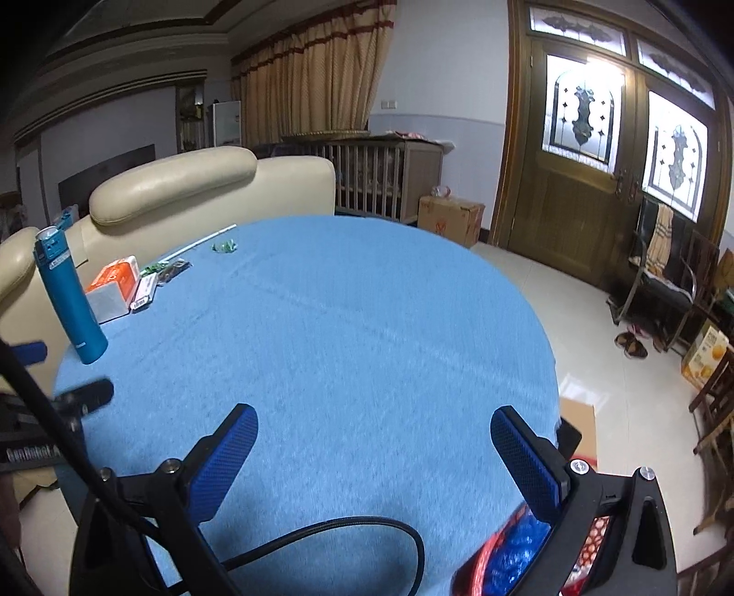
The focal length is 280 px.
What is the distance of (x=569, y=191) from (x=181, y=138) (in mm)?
4989

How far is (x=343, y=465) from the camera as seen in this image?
0.215 metres

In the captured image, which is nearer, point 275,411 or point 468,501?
point 468,501

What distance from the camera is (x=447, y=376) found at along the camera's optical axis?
0.990ft

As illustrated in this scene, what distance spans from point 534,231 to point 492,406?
243.1 cm

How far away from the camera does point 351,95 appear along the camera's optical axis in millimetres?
2291

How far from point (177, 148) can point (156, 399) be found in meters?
4.680

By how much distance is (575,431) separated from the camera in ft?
1.330

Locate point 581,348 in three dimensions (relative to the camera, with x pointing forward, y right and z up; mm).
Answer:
(1288, 1199, -146)

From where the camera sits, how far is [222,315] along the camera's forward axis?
37.9 centimetres

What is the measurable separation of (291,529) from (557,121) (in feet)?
8.881

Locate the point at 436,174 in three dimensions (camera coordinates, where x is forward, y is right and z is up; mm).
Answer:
(2219, 571, 1316)

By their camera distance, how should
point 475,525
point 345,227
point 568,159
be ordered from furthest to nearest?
point 568,159, point 345,227, point 475,525

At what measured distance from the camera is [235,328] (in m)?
0.358

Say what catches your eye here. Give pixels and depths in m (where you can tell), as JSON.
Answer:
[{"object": "cardboard box", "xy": [452, 218], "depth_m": 2.050}, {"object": "red basket", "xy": [482, 555]}, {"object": "chair", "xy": [664, 293]}, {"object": "straw", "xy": [202, 241], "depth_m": 0.636}, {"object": "green wrapper", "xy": [225, 246], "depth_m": 0.573}]

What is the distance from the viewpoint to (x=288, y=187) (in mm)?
844

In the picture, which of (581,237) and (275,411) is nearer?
(275,411)

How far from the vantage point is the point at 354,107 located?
2373mm
